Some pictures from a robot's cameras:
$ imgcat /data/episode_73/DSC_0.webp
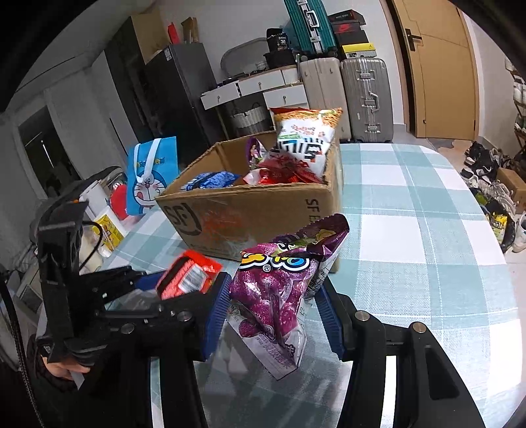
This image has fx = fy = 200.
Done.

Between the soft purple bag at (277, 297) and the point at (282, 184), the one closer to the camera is the soft purple bag at (277, 297).
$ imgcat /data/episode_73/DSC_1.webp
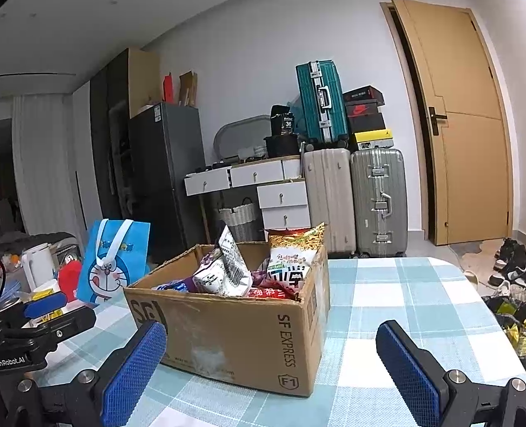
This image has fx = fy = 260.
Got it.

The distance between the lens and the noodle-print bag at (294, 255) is 249mm.
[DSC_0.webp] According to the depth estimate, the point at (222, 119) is 1752mm from the camera.
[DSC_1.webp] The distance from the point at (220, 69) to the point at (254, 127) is 738mm.
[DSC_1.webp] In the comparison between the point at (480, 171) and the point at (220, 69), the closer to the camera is the point at (480, 171).
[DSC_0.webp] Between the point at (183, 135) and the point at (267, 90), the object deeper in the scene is the point at (183, 135).
